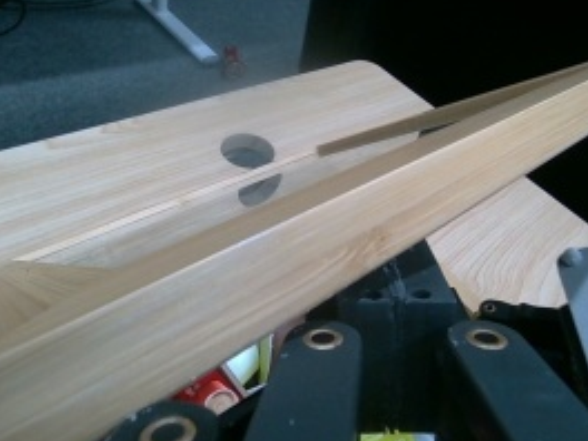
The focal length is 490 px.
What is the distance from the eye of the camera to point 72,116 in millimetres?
1426

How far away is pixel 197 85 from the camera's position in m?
1.648

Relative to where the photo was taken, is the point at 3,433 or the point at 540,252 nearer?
the point at 3,433

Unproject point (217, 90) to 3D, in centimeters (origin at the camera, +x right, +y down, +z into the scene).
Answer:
(-25.4, -43.6, 165.7)

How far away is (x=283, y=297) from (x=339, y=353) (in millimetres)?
13

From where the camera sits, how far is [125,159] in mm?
419

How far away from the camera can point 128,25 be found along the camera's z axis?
1.836m

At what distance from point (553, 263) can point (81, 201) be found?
40.6 centimetres

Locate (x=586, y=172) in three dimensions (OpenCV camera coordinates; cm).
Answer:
(58.0, -9.5, 91.8)

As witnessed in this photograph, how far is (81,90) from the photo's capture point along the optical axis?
1517mm

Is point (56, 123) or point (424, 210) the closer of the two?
point (424, 210)

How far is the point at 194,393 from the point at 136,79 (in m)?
1.565

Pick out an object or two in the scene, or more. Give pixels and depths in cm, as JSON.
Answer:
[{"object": "raised lid", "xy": [299, 266], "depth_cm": 7.6}]

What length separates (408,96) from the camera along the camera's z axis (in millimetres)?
579

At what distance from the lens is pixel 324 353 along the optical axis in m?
0.069

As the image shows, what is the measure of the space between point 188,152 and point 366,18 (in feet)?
3.302

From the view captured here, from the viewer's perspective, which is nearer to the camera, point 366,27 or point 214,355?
point 214,355

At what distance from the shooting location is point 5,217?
0.358m
